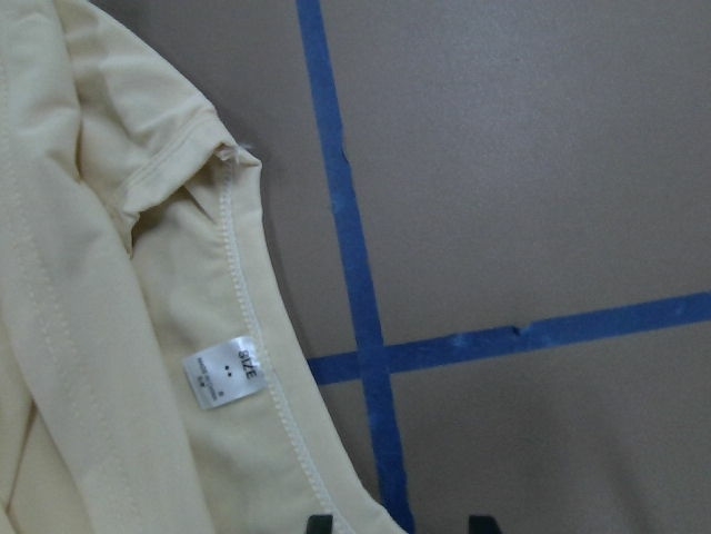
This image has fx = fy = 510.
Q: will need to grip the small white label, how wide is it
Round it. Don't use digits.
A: one inch
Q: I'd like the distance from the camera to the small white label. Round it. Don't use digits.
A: seven inches
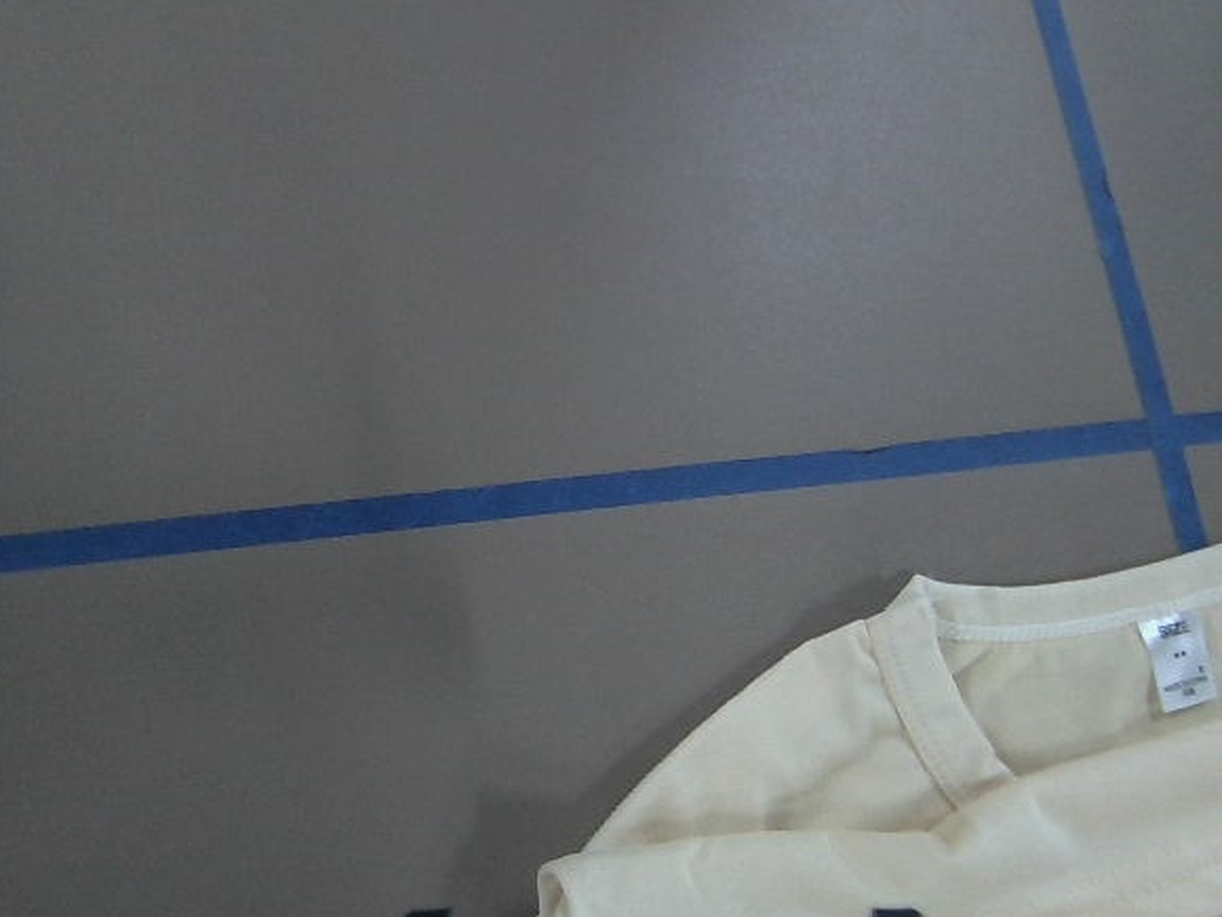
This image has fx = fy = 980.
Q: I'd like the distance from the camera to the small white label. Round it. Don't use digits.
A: eleven inches
